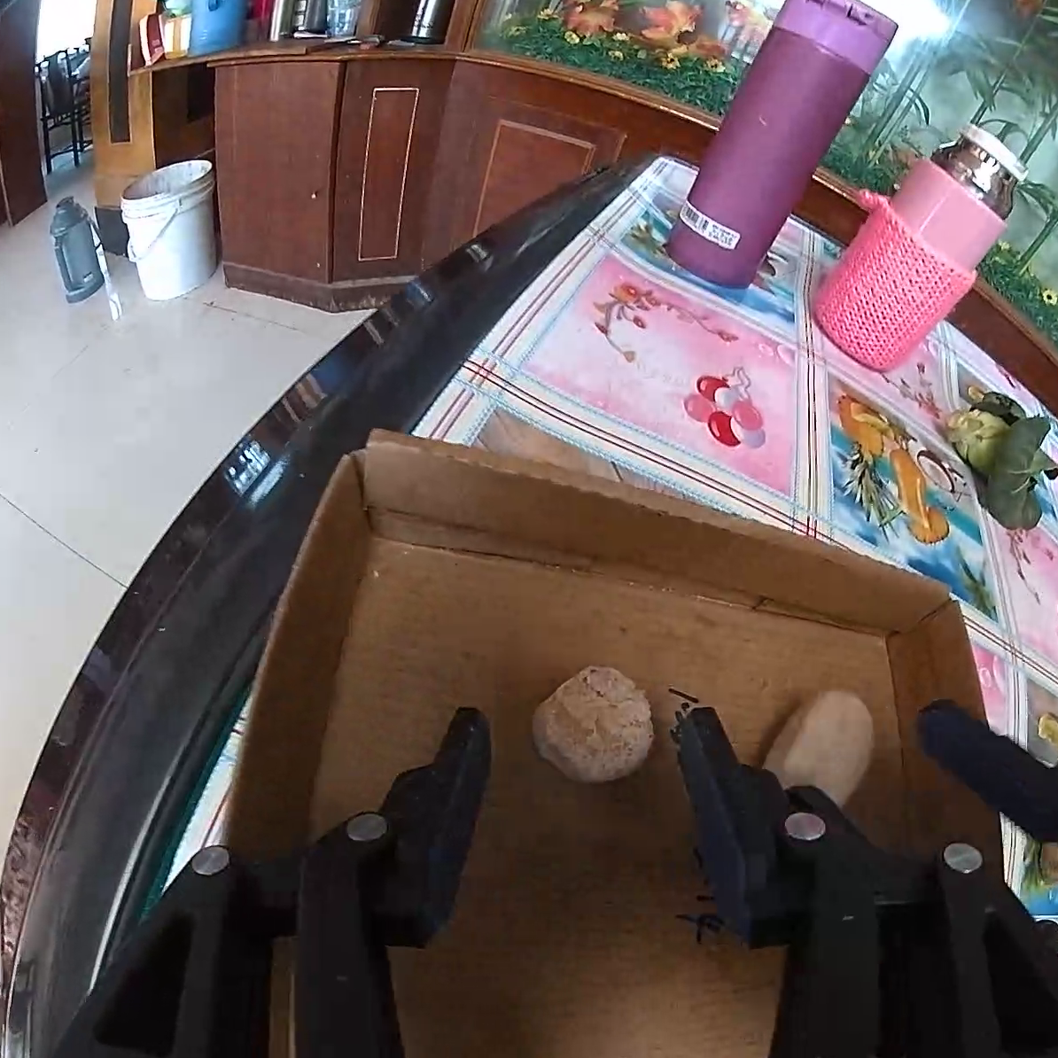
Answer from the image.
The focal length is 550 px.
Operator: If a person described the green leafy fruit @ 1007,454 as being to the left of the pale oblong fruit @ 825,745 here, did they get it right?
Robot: no
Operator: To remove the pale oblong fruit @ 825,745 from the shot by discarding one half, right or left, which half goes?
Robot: right
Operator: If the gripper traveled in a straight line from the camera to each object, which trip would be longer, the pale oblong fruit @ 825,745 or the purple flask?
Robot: the purple flask
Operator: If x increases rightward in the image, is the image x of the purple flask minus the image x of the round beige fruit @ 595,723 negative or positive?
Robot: positive
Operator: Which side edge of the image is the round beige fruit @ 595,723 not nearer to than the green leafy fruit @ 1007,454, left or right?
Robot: right
